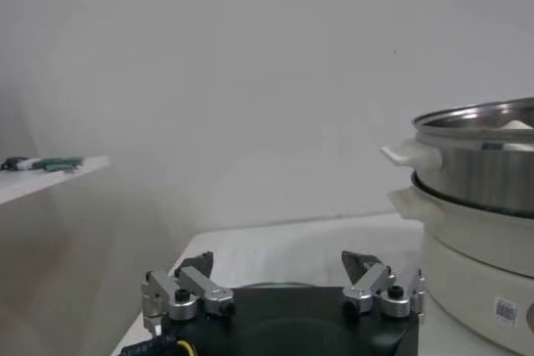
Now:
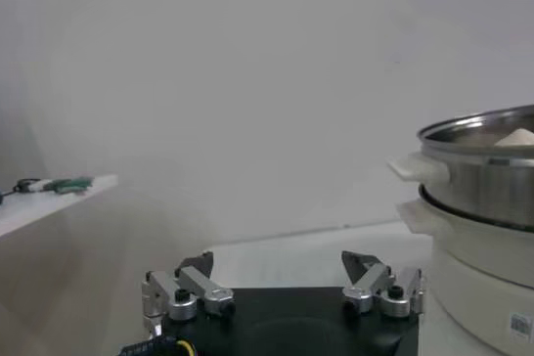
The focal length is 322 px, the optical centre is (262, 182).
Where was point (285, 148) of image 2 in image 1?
[279, 135]
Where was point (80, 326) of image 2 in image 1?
[68, 309]
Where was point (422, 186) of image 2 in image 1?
[415, 173]
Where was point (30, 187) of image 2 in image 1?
[19, 165]
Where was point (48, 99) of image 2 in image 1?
[39, 77]
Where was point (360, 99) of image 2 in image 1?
[356, 88]
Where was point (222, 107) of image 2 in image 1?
[217, 91]
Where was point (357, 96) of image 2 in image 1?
[354, 85]
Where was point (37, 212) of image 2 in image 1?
[24, 188]
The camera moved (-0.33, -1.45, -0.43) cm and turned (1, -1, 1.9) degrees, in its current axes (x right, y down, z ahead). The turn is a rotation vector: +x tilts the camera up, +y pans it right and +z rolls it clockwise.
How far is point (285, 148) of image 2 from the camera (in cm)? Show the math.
Match in image 1: (279, 135)
Lens distortion: small
Without the rotation = (279, 135) rotated by (-1, 1, -1.9) degrees = (283, 140)
Shift in y = 140 - 148 = -8 px, too small to triangulate
Depth by eye ≈ 67.3 cm
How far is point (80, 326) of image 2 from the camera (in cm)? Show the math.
Match in image 1: (68, 309)
Lens distortion: small
Without the rotation = (68, 309) rotated by (-1, 1, -1.9) degrees = (79, 320)
Shift in y = 320 - 326 = -6 px, too small to triangulate
Depth by eye ≈ 83.0 cm
